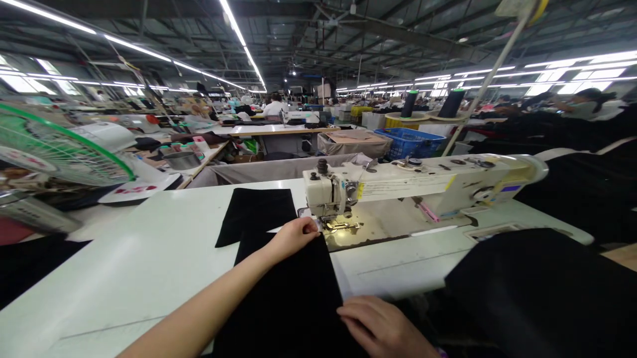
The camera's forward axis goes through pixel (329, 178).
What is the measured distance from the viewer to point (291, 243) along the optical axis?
0.306 metres

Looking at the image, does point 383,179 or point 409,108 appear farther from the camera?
point 409,108

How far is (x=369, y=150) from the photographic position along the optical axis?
56.10 inches

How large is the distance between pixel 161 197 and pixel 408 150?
1.766m

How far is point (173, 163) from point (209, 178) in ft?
0.727

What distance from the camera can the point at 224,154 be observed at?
152.8cm

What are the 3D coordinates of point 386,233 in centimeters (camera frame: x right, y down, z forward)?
(14.8, 18.9, 40.1)

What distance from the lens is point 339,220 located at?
0.436 meters

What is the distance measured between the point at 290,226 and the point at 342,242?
0.138 metres

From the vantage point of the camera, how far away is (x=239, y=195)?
0.510 m

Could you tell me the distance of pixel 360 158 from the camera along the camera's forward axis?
1089 mm

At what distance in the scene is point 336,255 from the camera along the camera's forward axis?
34.1 centimetres

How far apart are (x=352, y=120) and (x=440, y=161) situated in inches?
262.62

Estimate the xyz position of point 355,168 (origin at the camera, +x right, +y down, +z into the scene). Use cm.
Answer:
(5.3, -2.6, 31.6)

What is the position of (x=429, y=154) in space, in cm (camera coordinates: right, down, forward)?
(111.4, -34.8, 173.4)

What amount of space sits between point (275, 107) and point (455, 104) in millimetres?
2662

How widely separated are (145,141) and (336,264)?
5.852ft

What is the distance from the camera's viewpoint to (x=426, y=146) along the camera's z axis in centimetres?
152.7

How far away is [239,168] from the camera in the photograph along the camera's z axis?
3.176ft
